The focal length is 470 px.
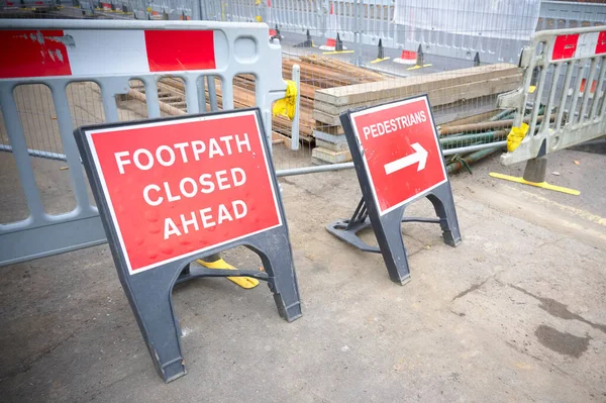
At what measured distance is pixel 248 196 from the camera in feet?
9.39

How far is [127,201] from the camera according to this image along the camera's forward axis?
2.45 m

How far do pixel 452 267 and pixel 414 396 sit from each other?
1440 mm

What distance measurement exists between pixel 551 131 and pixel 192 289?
426 centimetres

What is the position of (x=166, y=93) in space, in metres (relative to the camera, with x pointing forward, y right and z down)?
(7.76, -2.28, -1.80)

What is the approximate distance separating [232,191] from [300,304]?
2.85ft

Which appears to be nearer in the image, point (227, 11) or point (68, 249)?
point (68, 249)

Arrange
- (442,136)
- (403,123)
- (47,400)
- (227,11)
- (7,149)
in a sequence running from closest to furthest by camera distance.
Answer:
1. (47,400)
2. (403,123)
3. (7,149)
4. (442,136)
5. (227,11)

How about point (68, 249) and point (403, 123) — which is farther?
point (403, 123)

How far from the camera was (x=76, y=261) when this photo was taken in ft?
11.7

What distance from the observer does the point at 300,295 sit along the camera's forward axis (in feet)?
10.6

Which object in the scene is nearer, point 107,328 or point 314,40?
point 107,328

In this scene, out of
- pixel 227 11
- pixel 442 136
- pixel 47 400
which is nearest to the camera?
pixel 47 400

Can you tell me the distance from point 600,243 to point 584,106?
6.79 feet

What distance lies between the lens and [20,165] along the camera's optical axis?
9.31ft

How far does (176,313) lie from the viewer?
305 centimetres

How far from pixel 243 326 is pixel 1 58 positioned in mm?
2052

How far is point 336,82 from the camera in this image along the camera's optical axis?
6520 millimetres

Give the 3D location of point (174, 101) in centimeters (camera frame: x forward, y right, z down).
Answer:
(764, -211, -164)

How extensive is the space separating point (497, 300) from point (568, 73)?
3014 mm

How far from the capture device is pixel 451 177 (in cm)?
554

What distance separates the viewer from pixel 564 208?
4.85 m

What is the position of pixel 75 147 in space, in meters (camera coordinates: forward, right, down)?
(2.92, -1.43, -0.34)
